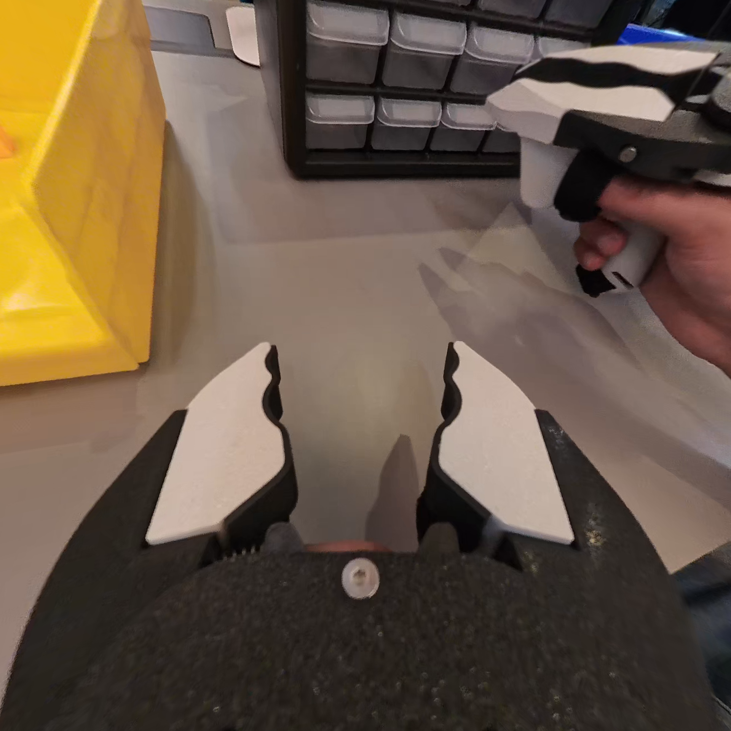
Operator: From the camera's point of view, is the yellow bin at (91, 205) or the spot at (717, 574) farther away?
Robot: It's the spot at (717, 574).
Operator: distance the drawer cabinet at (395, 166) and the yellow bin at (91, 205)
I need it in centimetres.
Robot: Looks like 24.4 cm.
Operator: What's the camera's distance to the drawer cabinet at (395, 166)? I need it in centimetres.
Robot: 28.1 cm from the camera.
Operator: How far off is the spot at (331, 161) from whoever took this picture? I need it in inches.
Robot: Roughly 10.3 in from the viewpoint.
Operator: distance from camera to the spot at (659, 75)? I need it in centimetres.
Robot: I'd say 15.0 cm.
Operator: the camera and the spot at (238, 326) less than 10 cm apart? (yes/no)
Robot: no
